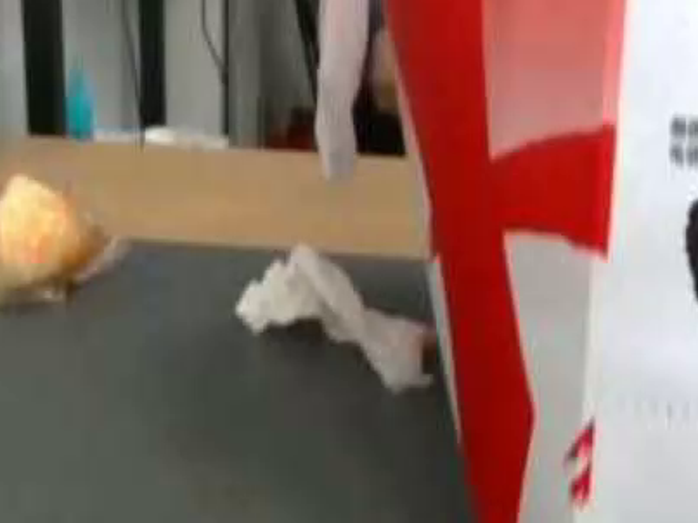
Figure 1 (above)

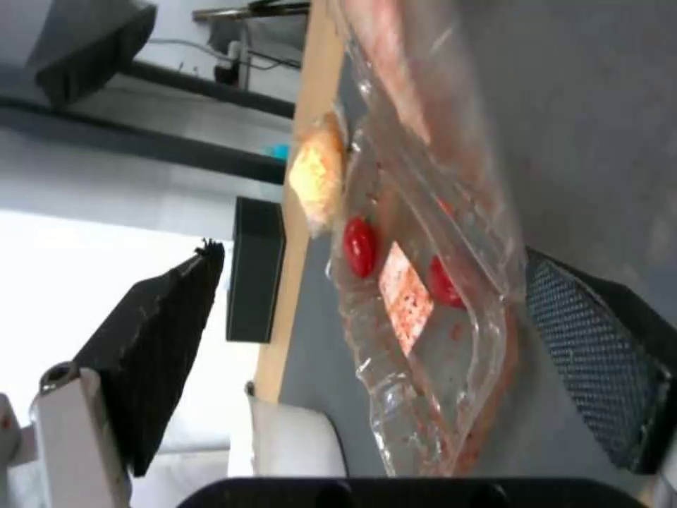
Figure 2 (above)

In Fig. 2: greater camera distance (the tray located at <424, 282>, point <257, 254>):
point <257, 254>
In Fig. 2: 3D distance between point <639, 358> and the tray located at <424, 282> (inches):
5.7
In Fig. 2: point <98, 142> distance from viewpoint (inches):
29.2
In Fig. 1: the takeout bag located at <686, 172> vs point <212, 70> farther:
point <212, 70>
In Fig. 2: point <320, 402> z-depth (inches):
15.7
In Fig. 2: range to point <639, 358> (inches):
2.7
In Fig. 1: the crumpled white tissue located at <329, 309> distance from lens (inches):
20.7
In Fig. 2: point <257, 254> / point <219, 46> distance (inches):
74.7
